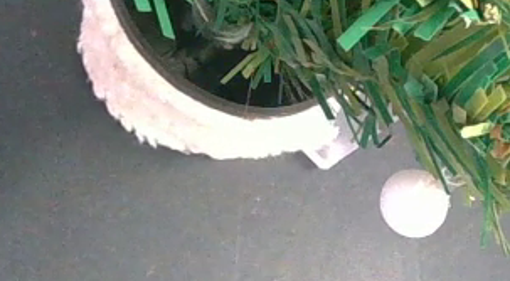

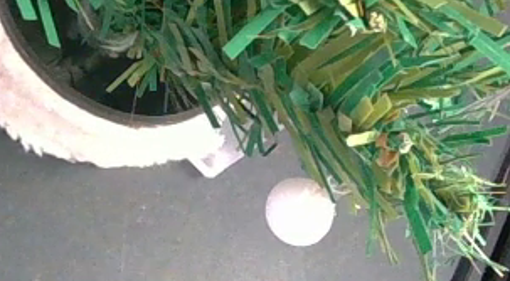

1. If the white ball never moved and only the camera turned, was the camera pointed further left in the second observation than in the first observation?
no
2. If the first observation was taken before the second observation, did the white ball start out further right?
yes
